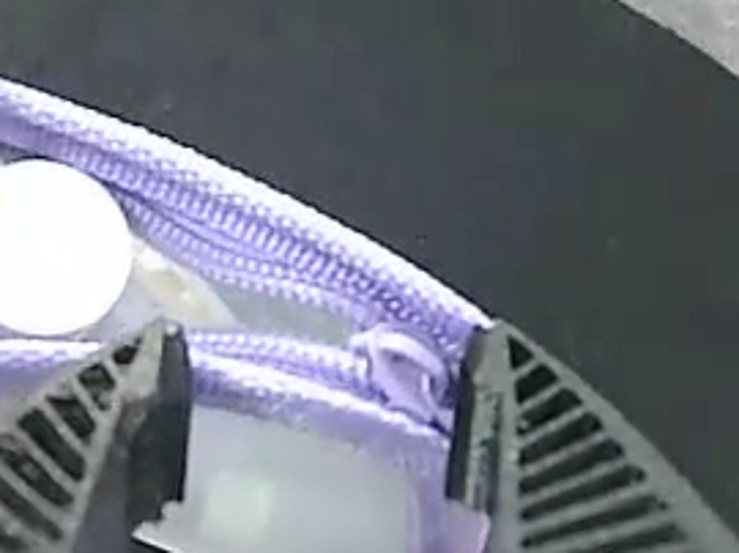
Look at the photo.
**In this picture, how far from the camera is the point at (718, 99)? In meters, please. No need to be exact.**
0.40 m

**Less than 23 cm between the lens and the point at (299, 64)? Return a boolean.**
False

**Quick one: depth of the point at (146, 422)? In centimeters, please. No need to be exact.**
12 cm

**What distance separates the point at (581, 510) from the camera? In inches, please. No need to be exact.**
4 in

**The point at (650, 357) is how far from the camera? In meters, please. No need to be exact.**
0.37 m

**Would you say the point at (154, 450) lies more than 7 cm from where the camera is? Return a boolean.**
True

